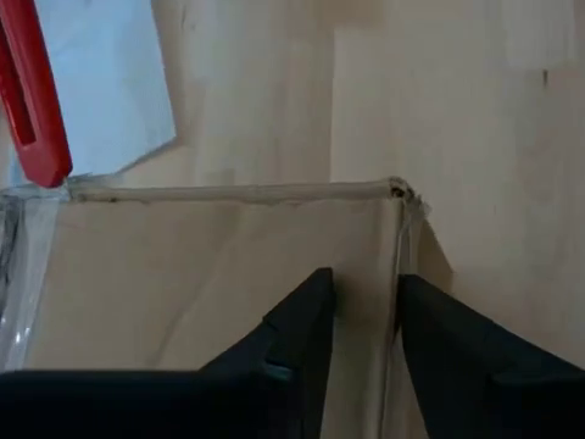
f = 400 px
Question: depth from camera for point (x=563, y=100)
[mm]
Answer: 232 mm

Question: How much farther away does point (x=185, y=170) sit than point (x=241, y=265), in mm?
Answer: 253 mm

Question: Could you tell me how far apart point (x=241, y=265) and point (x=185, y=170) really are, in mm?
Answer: 272 mm

